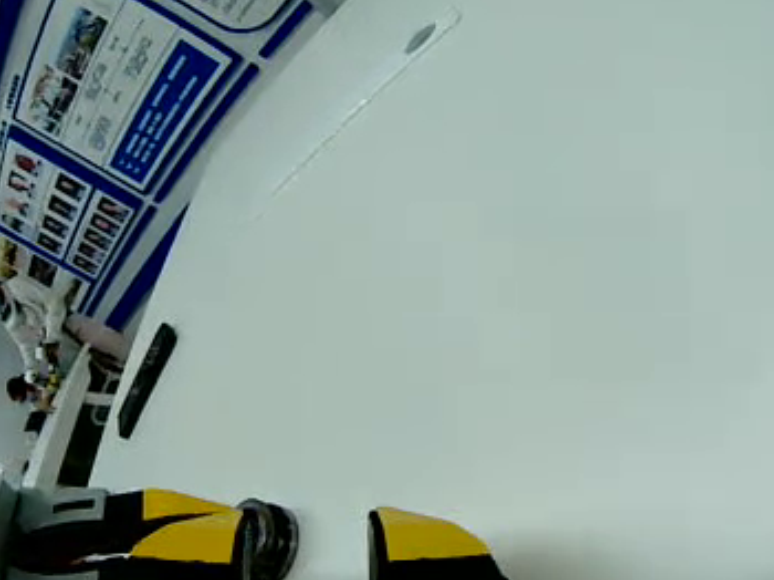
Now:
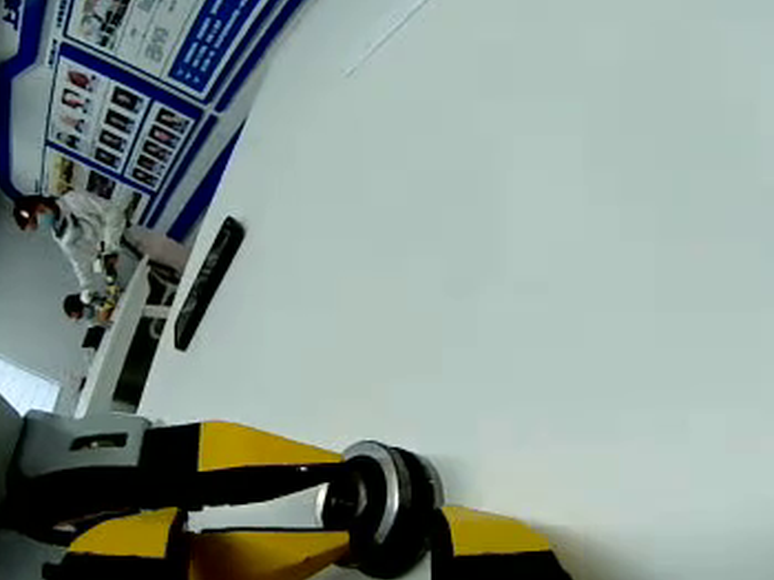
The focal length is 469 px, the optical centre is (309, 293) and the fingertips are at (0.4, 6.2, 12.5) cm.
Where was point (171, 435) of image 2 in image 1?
[124, 499]
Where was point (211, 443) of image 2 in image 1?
[150, 503]
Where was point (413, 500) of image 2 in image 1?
[282, 533]
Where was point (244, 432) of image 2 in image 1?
[173, 496]
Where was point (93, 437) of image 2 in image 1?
[69, 502]
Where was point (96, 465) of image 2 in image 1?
[74, 521]
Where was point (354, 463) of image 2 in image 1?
[246, 510]
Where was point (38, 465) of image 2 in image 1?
[32, 523]
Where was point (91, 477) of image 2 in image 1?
[72, 529]
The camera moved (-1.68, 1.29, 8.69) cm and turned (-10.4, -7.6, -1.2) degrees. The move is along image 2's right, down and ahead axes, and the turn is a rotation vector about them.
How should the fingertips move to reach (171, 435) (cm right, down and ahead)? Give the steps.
Match in image 1: (124, 499)
Lens distortion: too large to triangulate
Depth by eye ≈ 15.5 cm
Right of the camera ≈ -4.9 cm
Down from the camera ≈ 5.0 cm
Offset = (right, down, depth) - fingertips = (-4.9, 5.0, 15.5) - (0.4, 6.2, 12.5) = (-5.3, -1.2, 3.0) cm
If I closed now, would that point be between the fingertips? no
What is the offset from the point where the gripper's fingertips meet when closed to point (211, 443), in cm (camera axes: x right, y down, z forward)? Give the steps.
Match in image 1: (150, 503)
Lens distortion: too large to triangulate
Depth by eye ≈ 14.8 cm
Right of the camera ≈ -3.3 cm
Down from the camera ≈ 5.0 cm
Offset = (right, down, depth) - fingertips = (-3.3, 5.0, 14.8) - (0.4, 6.2, 12.5) = (-3.7, -1.2, 2.3) cm
If I closed now, would that point be between the fingertips? no
